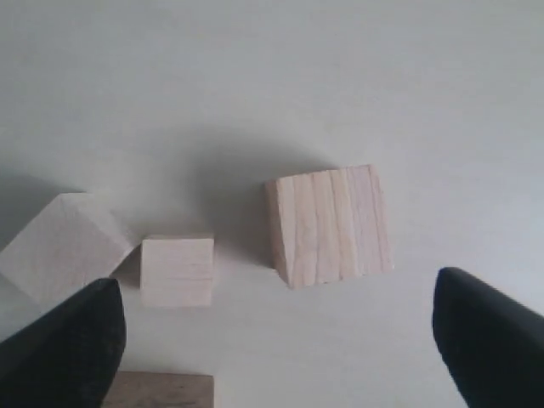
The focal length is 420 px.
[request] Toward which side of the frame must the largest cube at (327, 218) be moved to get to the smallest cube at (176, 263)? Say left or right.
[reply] left
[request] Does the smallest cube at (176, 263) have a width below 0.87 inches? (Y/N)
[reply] N
